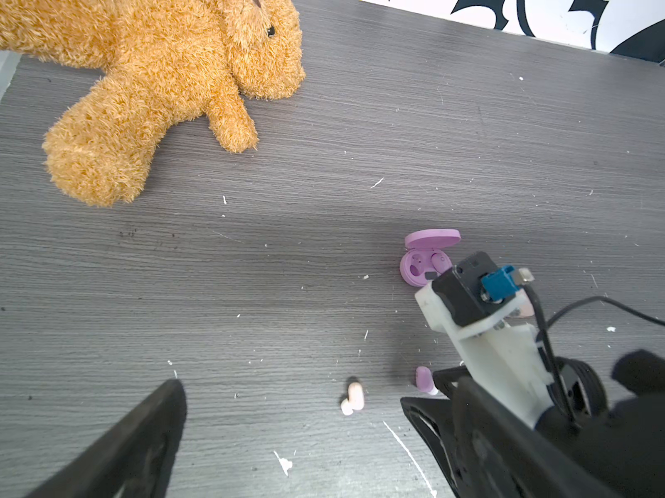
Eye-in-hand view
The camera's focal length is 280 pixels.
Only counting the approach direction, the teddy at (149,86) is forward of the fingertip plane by 9.6 in.
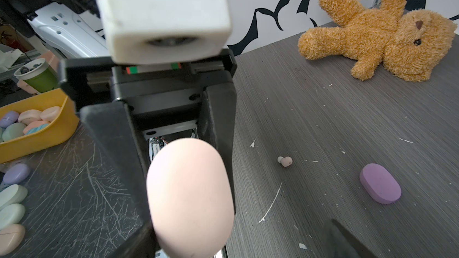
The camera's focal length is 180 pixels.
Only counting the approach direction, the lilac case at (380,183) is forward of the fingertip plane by 6.1 in.
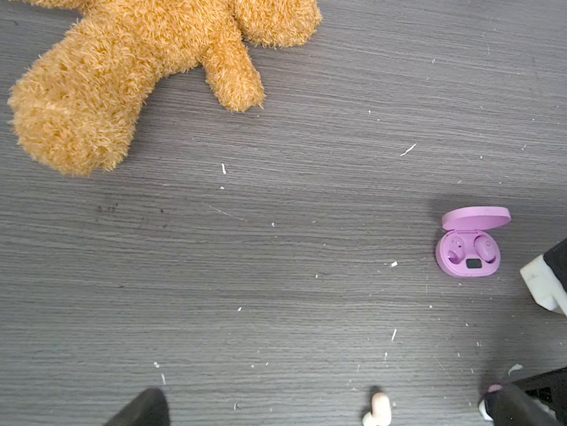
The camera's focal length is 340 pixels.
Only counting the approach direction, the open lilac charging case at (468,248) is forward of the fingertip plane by 8.0 in.
